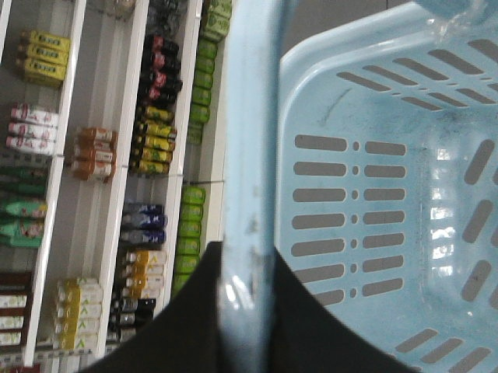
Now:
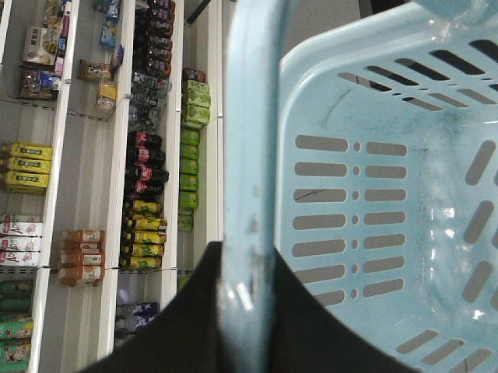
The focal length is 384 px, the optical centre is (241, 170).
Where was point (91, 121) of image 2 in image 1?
[109, 20]
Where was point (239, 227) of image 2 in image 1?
moved
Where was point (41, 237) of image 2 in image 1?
[57, 127]
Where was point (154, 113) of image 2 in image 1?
[173, 18]
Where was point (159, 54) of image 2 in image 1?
out of view
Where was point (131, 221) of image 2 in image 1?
[143, 124]
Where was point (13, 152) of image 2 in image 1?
[32, 39]
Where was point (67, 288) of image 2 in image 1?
[79, 181]
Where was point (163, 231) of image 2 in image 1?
[173, 139]
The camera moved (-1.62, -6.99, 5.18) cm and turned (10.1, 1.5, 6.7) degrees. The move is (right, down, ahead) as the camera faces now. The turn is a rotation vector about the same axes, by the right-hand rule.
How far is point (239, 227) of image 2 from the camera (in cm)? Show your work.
Same point in image 1: it moved, so can't triangulate
Depth ≈ 8.6 cm
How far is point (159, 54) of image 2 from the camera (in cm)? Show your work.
Same point in image 1: out of view, so can't triangulate
Depth ≈ 214.2 cm
